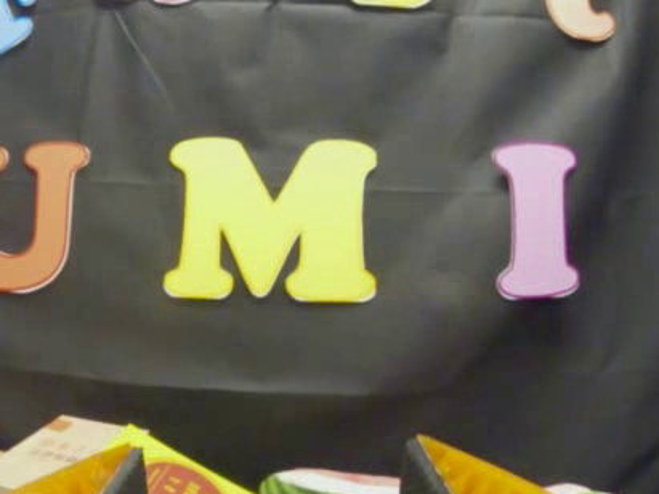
**Please report the distance between the lens and pixel 536,188. No need to be exact.**
84 centimetres or so.

**dist pixel 241,220 to pixel 37,23? No need to be exact.**
Just about 60 centimetres.

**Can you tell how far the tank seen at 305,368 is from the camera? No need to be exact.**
This photo doesn't show any tank.

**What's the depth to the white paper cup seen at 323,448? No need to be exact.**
No white paper cup in view, so I can't say.

